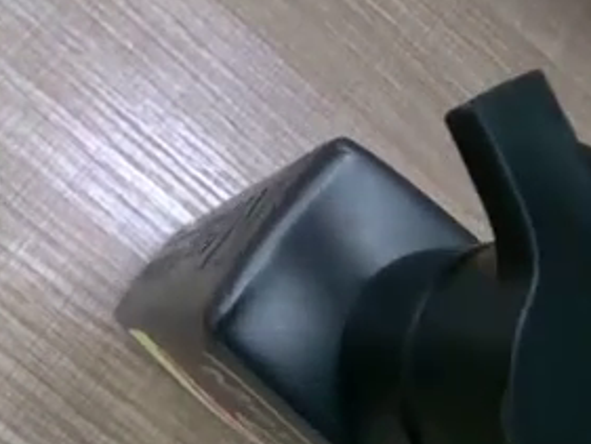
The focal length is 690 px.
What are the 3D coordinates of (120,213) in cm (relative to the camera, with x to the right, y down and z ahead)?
(-4.7, -0.2, 18.2)

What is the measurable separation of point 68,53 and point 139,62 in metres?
0.020

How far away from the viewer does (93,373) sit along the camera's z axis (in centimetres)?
17.5

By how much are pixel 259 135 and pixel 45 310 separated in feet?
0.250

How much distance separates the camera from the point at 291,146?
20.0cm

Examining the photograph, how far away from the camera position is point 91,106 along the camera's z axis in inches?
7.18

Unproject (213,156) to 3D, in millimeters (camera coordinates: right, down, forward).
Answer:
(-23, -18, 193)

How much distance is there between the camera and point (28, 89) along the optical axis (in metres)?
0.177

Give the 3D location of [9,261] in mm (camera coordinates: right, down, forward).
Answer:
(-74, 10, 171)

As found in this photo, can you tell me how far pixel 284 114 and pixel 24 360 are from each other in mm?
99

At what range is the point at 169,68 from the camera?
190 mm

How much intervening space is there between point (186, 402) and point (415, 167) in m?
0.097

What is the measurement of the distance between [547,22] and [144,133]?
138 millimetres

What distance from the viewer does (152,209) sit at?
186 millimetres

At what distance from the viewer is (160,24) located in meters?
0.191

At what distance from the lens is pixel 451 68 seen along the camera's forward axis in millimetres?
221

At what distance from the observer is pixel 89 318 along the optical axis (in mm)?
176
